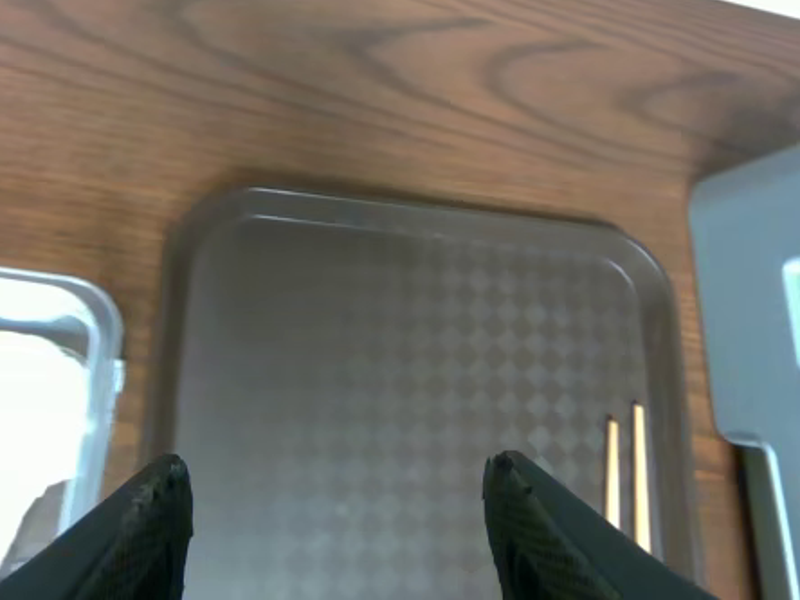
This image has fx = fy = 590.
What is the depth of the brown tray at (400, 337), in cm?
33.2
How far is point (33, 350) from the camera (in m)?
0.262
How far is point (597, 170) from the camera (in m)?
0.379
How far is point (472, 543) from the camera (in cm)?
30.3
